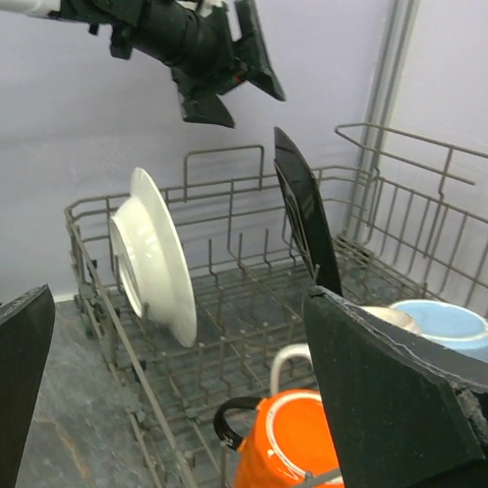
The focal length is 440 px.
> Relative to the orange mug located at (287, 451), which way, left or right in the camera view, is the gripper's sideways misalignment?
left
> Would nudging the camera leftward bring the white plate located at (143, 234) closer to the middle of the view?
yes
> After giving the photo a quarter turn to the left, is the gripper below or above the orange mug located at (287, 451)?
below
